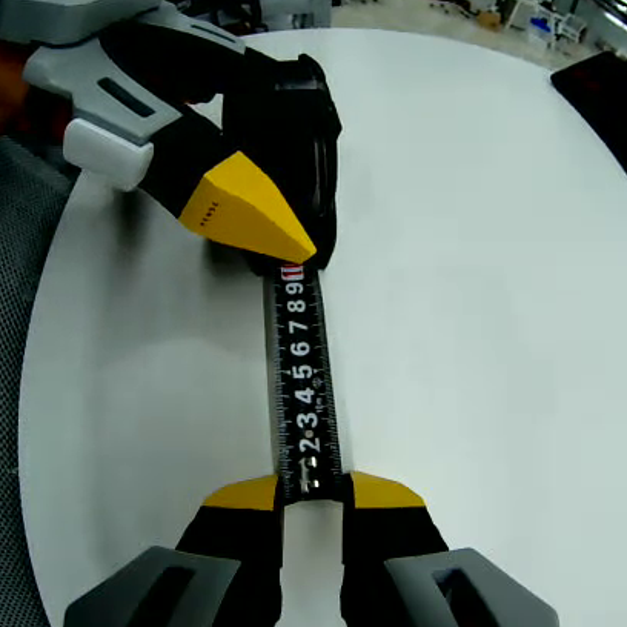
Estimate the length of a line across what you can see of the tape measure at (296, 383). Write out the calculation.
True size ~ 2.3 cm
Edges: (271, 386), (330, 380)
Apparent size = sqrt((330 - 271)**2 + (386 - 380)**2) = 59 px
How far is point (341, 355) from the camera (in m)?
0.147
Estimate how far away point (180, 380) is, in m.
0.144
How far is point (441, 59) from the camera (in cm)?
27.4
